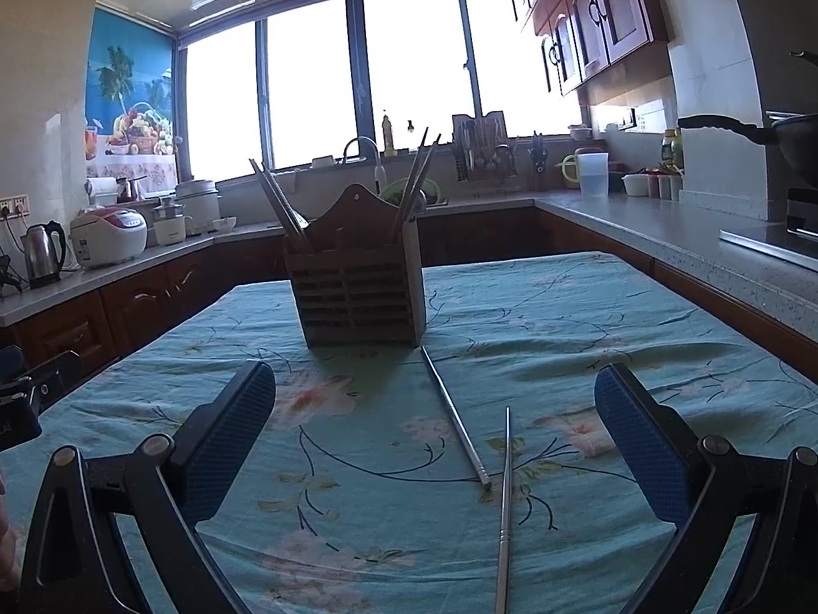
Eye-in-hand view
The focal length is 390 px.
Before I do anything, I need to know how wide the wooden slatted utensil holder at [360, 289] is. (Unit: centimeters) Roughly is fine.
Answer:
16 centimeters.
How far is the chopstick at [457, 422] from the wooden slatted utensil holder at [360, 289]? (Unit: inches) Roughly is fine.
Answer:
8 inches.
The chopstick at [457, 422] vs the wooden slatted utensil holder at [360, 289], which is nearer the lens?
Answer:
The chopstick.
